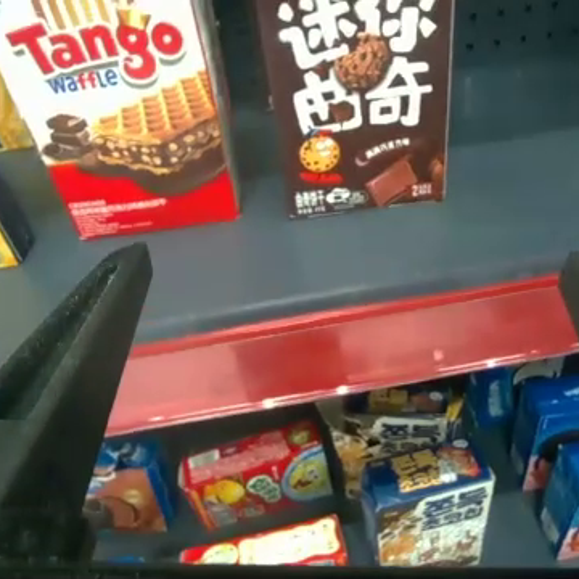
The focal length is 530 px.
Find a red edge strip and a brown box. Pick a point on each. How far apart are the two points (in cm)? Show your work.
Red edge strip: at (301, 359), depth ≈ 25.3 cm
Brown box: at (357, 53), depth ≈ 25.2 cm
Offset in the image plane ≈ 14.8 cm
Depth offset = 25.3 − 25.2 = 0.1 cm
Straight-line distance = √(offset in the image plane² + depth offset²) = √(14.8² + 0.1²) = 14.8 cm
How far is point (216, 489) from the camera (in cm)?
56.7
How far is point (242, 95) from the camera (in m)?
0.450
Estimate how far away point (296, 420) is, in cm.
59.1
